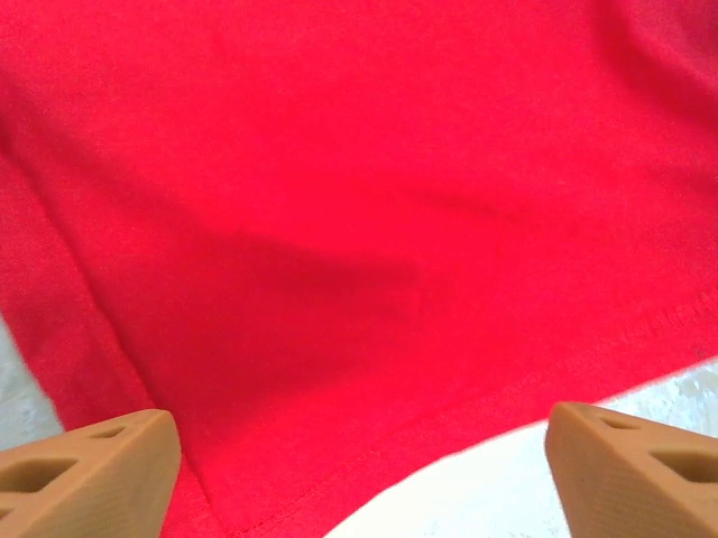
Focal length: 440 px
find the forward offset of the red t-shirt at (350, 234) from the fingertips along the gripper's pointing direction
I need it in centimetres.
Approximately 10.5 centimetres
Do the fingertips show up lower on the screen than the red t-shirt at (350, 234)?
Yes
